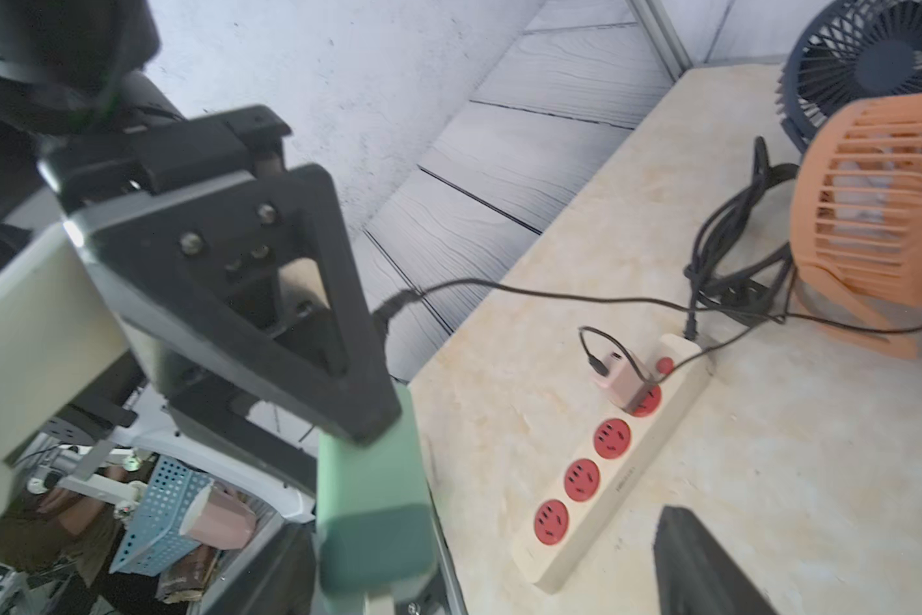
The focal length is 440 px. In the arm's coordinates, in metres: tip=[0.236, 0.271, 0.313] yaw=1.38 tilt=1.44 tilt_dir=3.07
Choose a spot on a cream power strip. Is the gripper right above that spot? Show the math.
Cream power strip: at (617, 470)
Where the gripper would land: below the image
Error right in the image ≈ -0.068 m
Error up in the image ≈ 0.169 m
Image right, in the arm's axes = (cos(yaw), sin(yaw)) = (cos(1.38), sin(1.38)) = (0.190, 0.982)
Image up, in the arm's axes = (-sin(yaw), cos(yaw)) = (-0.982, 0.190)
Move = error right · image right + error up · image up = -0.068 · (0.190, 0.982) + 0.169 · (-0.982, 0.190) = (-0.179, -0.035) m
Target = tip + move = (0.236, 0.271) + (-0.179, -0.035) = (0.057, 0.236) m
Distance to move = √((-0.179)² + (-0.035)²) = 0.182 m
Lined up (within 0.02 m)? 0.182 ≥ 0.02, so no
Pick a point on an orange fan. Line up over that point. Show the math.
Orange fan: at (906, 207)
Where the gripper would land: below the image
Error right in the image ≈ 0.177 m
Error up in the image ≈ 0.187 m
Image right, in the arm's axes = (cos(yaw), sin(yaw)) = (cos(1.38), sin(1.38)) = (0.190, 0.982)
Image up, in the arm's axes = (-sin(yaw), cos(yaw)) = (-0.982, 0.190)
Move = error right · image right + error up · image up = 0.177 · (0.190, 0.982) + 0.187 · (-0.982, 0.190) = (-0.150, 0.209) m
Target = tip + move = (0.236, 0.271) + (-0.150, 0.209) = (0.086, 0.480) m
Distance to move = √((-0.150)² + 0.209²) = 0.257 m
Lined up already (within 0.02 m)? 0.257 ≥ 0.02, so no
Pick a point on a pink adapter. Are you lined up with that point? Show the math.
Pink adapter: at (623, 376)
Where the gripper would land: below the image
Error right in the image ≈ -0.024 m
Error up in the image ≈ 0.215 m
Image right, in the arm's axes = (cos(yaw), sin(yaw)) = (cos(1.38), sin(1.38)) = (0.190, 0.982)
Image up, in the arm's axes = (-sin(yaw), cos(yaw)) = (-0.982, 0.190)
Move = error right · image right + error up · image up = -0.024 · (0.190, 0.982) + 0.215 · (-0.982, 0.190) = (-0.216, 0.017) m
Target = tip + move = (0.236, 0.271) + (-0.216, 0.017) = (0.020, 0.288) m
Distance to move = √((-0.216)² + 0.017²) = 0.217 m
Lined up (within 0.02 m)? 0.217 ≥ 0.02, so no
